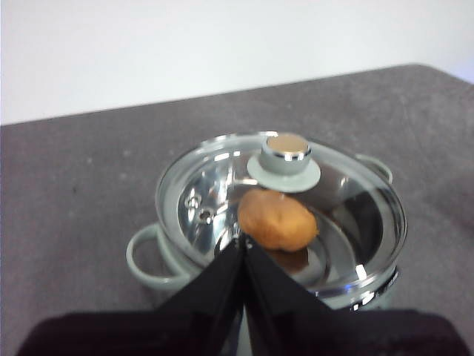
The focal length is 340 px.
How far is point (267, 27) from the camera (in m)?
0.811
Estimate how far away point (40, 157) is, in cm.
61.2
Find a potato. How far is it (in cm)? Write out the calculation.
Location: (277, 219)
Edge pixels: (243, 195), (307, 245)
Apparent size = √((307 - 243)² + (245 - 195)²) = 81 px
Real size ≈ 9.2 cm
Depth = focal length × real size / apparent size = 340 × 9.2 / 81 = 38.6 cm
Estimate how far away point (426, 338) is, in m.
0.052
